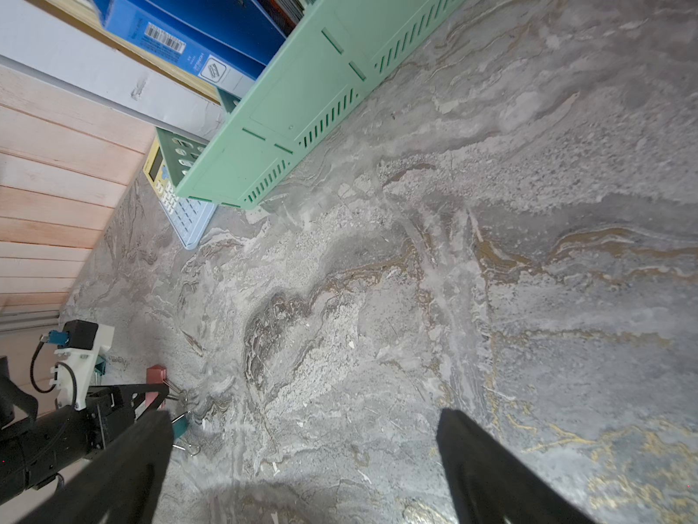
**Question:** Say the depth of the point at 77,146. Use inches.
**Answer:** Around 15.5 in.

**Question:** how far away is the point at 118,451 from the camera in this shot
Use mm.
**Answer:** Around 63 mm.

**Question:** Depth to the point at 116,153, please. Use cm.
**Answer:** Around 43.2 cm.

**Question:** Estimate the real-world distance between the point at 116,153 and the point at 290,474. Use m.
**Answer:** Around 0.511 m.

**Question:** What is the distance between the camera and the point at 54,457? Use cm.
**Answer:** Around 24.6 cm.

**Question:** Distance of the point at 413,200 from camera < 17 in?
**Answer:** Yes.

